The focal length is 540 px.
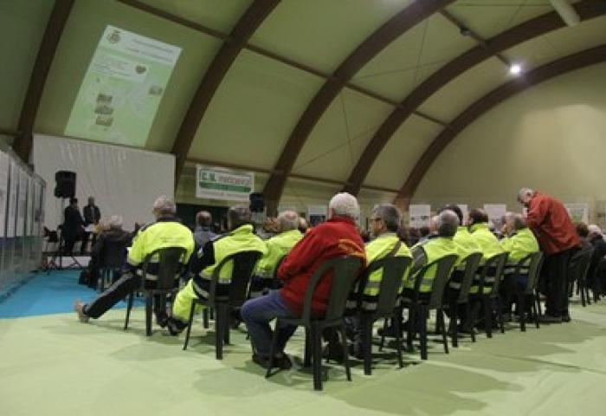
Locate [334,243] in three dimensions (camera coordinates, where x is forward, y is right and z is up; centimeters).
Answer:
(320, 19, -21)

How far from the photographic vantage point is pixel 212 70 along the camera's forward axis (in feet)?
40.3

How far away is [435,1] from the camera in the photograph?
40.1 ft

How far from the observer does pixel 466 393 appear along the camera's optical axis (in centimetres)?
310

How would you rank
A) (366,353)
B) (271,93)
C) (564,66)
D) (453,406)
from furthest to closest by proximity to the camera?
(564,66) → (271,93) → (366,353) → (453,406)

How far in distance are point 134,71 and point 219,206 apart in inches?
198

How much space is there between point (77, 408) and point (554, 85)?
58.9ft

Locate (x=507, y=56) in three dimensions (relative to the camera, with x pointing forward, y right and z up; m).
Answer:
(16.16, 6.17, 4.55)

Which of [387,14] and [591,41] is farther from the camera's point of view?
[591,41]

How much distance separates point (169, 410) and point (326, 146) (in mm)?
14402

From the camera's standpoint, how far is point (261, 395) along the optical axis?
2.97m

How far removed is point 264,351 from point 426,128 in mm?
16200

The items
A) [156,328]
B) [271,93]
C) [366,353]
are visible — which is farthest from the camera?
[271,93]

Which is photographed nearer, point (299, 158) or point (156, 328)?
point (156, 328)

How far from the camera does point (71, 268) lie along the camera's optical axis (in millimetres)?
10922

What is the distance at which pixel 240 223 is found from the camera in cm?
404

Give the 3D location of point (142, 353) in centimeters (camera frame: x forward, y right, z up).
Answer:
(393, -118, -106)

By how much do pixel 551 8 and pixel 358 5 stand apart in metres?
5.19

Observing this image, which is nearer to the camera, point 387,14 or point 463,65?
point 387,14

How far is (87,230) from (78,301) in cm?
605

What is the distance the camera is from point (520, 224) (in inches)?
226

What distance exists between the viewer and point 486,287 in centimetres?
504

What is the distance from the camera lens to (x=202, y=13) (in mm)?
11180
